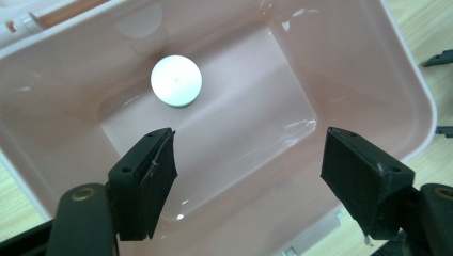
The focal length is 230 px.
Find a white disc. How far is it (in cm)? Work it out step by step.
Location: (176, 81)
Edges: (151, 81), (201, 81)
Apparent size = 201 - 151 = 50 px
Actual size ≈ 3.9 cm
Depth = focal length * actual size / apparent size = 230 * 3.9 / 50 = 17.9 cm
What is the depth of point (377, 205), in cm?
7.0
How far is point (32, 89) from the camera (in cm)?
13.4
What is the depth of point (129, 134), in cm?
22.9
